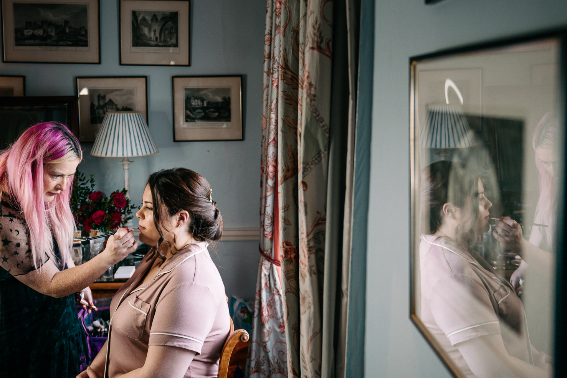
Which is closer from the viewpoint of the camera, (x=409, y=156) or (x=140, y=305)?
(x=409, y=156)

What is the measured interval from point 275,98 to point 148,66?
144cm

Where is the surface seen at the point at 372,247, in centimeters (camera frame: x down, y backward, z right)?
(15, -111, 23)

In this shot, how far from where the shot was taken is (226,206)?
309cm

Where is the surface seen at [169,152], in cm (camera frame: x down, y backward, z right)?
(-26, -302, -80)

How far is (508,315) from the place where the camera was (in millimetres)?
507

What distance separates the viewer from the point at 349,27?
107 centimetres

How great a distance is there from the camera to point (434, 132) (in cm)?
71

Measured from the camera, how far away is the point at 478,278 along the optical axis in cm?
58

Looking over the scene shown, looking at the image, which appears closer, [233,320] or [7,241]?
[7,241]

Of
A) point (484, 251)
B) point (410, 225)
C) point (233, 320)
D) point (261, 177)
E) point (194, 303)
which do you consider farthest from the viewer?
point (233, 320)

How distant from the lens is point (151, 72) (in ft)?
9.59

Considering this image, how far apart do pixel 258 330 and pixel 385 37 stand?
66.0 inches

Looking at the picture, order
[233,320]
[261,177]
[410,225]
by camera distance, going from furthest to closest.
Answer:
[233,320] > [261,177] > [410,225]

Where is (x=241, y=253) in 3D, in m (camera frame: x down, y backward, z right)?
(0.47, -3.12, -0.30)

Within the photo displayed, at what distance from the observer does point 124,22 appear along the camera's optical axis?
285 centimetres

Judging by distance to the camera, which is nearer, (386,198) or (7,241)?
(386,198)

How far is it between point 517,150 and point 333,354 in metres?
0.95

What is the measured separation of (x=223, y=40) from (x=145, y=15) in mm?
545

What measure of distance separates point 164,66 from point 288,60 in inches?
68.2

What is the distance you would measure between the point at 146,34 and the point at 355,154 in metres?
2.32

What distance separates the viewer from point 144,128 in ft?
8.78

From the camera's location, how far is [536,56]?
44 centimetres
